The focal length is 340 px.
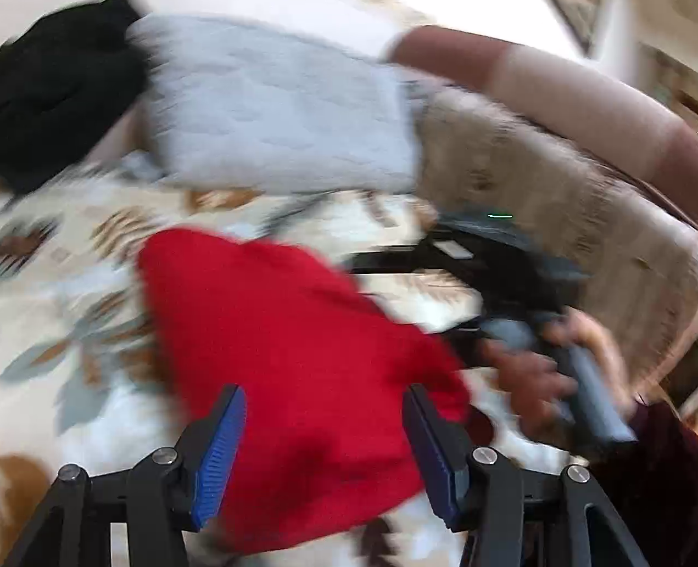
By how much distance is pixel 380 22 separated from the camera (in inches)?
32.61

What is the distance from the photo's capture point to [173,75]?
1.281 ft

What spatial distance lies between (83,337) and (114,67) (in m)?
0.49

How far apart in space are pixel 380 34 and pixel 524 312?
1036 mm

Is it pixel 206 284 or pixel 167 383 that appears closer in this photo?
pixel 167 383

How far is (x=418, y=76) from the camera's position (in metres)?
0.78

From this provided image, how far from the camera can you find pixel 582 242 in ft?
1.65

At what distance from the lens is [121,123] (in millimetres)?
435

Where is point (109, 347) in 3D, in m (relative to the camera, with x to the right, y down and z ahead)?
(-0.189, 0.048, 0.215)

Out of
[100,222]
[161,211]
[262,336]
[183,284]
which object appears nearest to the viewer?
[262,336]

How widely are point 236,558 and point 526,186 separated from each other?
69.8 centimetres

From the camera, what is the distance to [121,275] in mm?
279

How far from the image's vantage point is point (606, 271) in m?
0.47

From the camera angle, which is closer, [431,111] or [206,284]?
[206,284]

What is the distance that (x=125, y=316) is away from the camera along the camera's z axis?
0.801 ft

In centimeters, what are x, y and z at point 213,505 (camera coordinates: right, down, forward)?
(-3.4, 5.7, 6.8)

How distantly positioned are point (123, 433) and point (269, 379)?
109 mm

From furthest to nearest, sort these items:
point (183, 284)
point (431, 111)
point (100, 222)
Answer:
point (431, 111) > point (100, 222) > point (183, 284)

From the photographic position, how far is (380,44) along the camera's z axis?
88.1cm

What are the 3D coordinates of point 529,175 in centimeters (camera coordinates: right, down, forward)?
(35.5, -21.5, 57.2)

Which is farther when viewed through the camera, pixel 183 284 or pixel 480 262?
pixel 183 284

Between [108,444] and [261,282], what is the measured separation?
171mm

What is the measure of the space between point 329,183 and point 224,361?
0.45 meters
